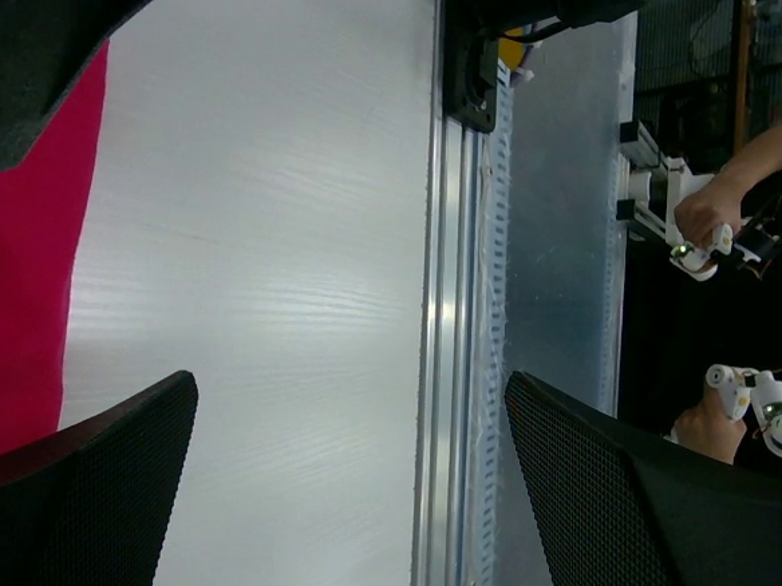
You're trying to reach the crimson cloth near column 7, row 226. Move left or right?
left
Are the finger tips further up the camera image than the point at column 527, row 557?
Yes.
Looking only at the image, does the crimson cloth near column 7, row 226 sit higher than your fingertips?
Yes.
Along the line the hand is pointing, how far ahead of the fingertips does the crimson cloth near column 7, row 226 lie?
Approx. 3.7 centimeters.
